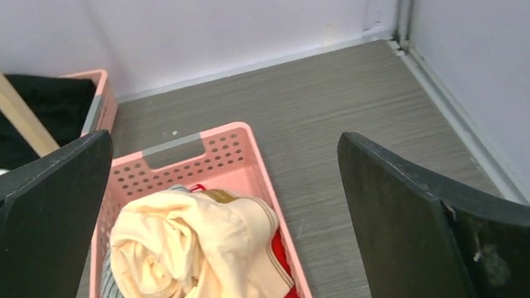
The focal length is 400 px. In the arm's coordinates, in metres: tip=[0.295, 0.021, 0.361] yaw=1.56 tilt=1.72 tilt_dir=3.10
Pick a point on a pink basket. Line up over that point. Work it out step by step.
Pink basket: at (227, 168)
Spot straight below the gripper: below the image
Error right in the image ≈ -0.072 m
Error up in the image ≈ 0.248 m
Image right, in the arm's axes = (cos(yaw), sin(yaw)) = (cos(1.56), sin(1.56)) = (0.011, 1.000)
Image up, in the arm's axes = (-sin(yaw), cos(yaw)) = (-1.000, 0.011)
Move = error right × image right + error up × image up = -0.072 × (0.011, 1.000) + 0.248 × (-1.000, 0.011) = (-0.249, -0.069) m
Goal = tip + move = (0.295, 0.021) + (-0.249, -0.069) = (0.046, -0.048) m
Distance to move = √((-0.249)² + (-0.069)²) = 0.258 m
Lined up before the move (within 0.02 m)? 0.258 ≥ 0.02, so no
